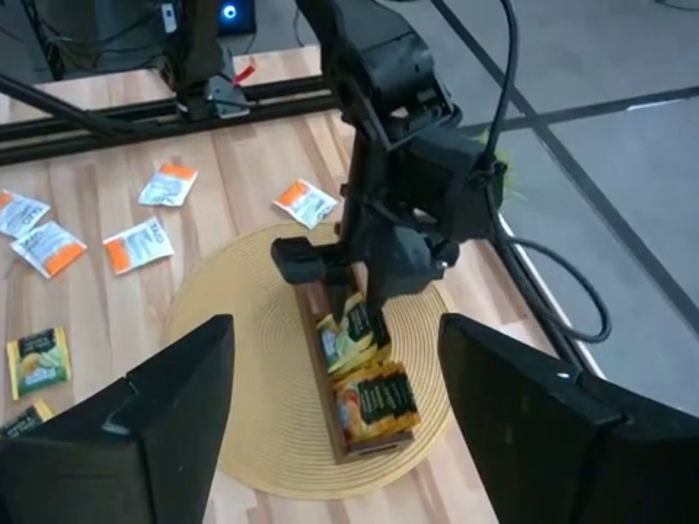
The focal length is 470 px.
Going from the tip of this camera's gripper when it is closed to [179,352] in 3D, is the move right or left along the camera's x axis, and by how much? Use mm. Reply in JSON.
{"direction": "left", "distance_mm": 30}

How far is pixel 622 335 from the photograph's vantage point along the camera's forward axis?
5.481ft

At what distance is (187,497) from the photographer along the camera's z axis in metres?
0.071

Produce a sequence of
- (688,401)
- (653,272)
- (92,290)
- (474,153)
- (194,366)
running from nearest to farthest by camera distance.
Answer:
(194,366) → (474,153) → (92,290) → (688,401) → (653,272)

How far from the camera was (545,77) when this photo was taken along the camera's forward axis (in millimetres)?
2401

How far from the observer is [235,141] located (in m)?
0.761

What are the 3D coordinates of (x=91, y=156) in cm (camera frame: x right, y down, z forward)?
(-40.7, -16.6, 70.5)

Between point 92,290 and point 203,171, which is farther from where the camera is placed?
point 203,171

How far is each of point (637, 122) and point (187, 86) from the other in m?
2.261

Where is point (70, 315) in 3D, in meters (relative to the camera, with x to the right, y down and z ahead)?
(-0.352, 0.067, 0.565)

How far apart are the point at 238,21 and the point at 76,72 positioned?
34.06 inches

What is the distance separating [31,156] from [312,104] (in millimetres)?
459

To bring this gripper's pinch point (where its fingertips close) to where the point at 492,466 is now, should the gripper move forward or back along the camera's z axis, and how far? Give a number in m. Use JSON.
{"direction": "back", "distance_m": 0.019}

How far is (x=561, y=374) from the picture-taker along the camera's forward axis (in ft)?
0.264

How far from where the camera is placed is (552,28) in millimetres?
2645

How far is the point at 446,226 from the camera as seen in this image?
36.8cm

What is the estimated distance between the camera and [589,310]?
5.530ft

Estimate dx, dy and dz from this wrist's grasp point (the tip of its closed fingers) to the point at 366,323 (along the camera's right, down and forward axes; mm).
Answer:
(17, 50, 413)

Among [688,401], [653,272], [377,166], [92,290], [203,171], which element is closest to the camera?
[377,166]

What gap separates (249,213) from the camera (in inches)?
26.97

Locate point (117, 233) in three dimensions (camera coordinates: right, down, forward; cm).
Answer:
(-32.7, -4.0, 63.6)

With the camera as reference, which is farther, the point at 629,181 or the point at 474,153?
the point at 629,181

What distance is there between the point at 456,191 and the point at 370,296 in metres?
0.181

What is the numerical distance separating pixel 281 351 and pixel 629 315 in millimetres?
1546

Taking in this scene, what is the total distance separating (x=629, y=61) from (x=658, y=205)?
97.8 centimetres

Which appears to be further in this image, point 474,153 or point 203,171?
point 203,171

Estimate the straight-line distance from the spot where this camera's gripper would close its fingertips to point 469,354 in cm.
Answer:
2.7
